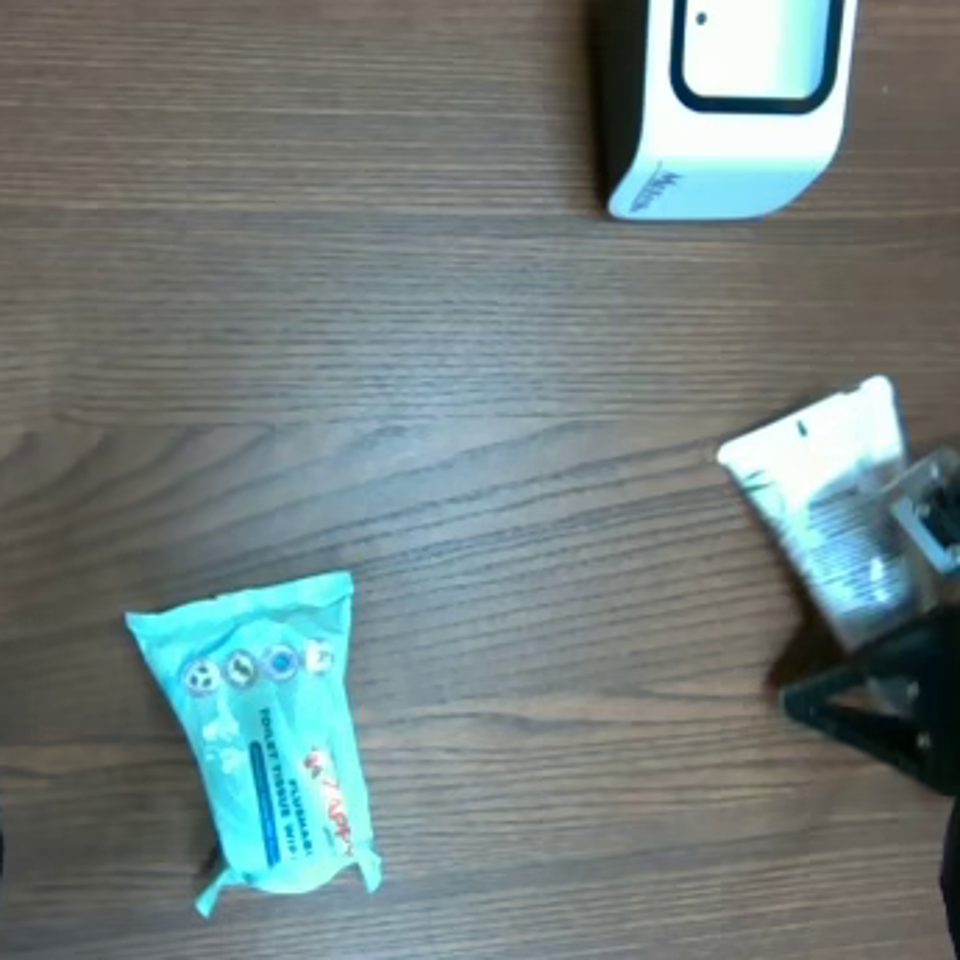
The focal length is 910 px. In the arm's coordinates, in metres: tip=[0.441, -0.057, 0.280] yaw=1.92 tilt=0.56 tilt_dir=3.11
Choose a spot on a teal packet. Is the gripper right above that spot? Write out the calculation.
Teal packet: at (246, 649)
Going straight down, the gripper lands at: (300, 622)
Gap right in the image ≈ -0.021 m
Gap up in the image ≈ -0.010 m
Image right, in the arm's axes = (cos(yaw), sin(yaw)) = (cos(1.92), sin(1.92)) = (-0.342, 0.940)
Image up, in the arm's axes = (-sin(yaw), cos(yaw)) = (-0.940, -0.342)
Move = gap right * image right + gap up * image up = -0.021 * (-0.342, 0.940) + (-0.010) * (-0.940, -0.342) = (0.017, -0.016) m
New position = tip + move = (0.441, -0.057) + (0.017, -0.016) = (0.458, -0.073) m
Distance to move = sqrt(0.017^2 + (-0.016)^2) = 0.023 m
Lined up (within 0.02 m)? 0.023 >= 0.02, so no
